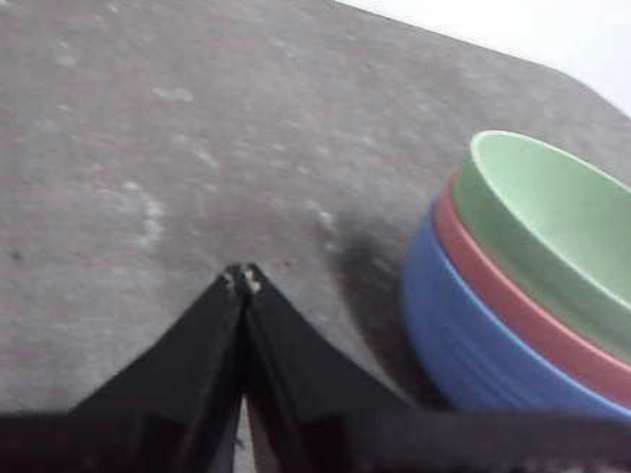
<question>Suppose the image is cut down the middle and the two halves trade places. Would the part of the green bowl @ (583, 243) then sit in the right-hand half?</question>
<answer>No.</answer>
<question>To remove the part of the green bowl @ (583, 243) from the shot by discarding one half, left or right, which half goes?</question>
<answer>Right.</answer>
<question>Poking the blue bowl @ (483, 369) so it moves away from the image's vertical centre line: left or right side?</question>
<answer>Left.</answer>
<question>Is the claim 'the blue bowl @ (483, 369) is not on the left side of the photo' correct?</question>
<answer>Yes.</answer>
